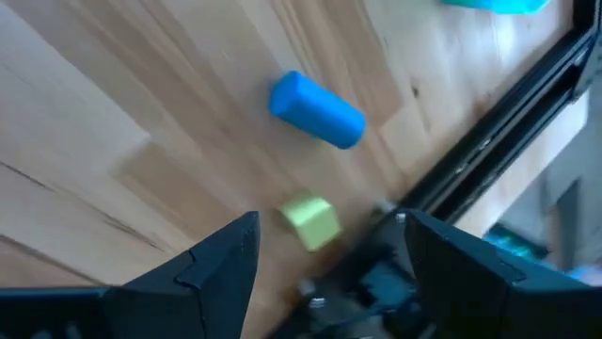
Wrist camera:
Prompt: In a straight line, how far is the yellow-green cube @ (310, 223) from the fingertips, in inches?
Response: 4.6 inches.

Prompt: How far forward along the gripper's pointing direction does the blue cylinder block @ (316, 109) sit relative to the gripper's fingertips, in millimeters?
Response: 96 millimeters.

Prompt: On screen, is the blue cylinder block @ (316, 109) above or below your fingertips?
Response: Above.

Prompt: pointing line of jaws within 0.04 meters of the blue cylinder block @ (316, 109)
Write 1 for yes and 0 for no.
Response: 1

